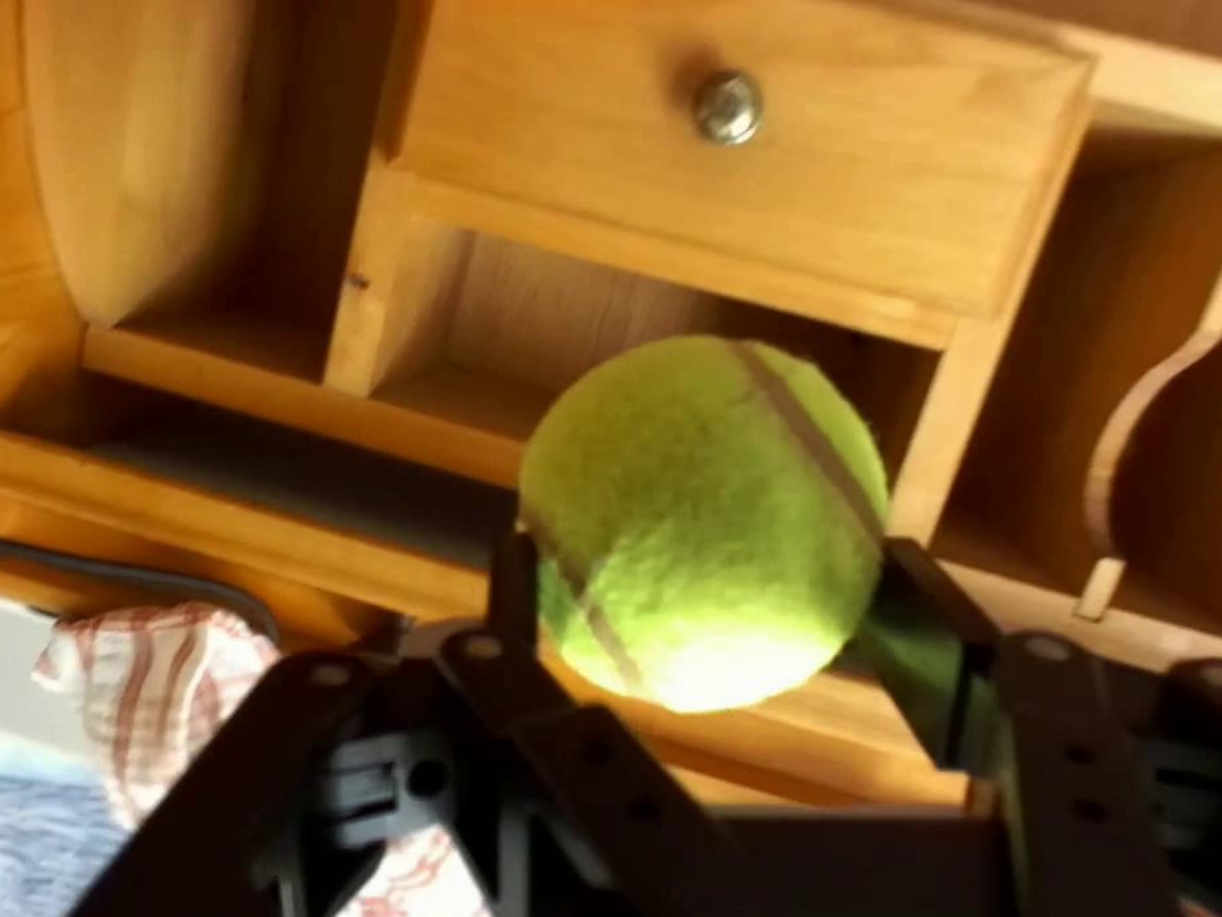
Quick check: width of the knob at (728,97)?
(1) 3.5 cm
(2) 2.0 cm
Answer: 2
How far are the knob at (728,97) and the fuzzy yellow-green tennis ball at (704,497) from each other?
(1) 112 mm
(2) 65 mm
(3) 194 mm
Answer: 3
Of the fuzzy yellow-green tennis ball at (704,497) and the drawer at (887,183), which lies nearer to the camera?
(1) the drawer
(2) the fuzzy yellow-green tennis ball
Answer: 2
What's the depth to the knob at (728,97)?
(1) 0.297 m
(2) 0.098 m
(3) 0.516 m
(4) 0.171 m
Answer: 1
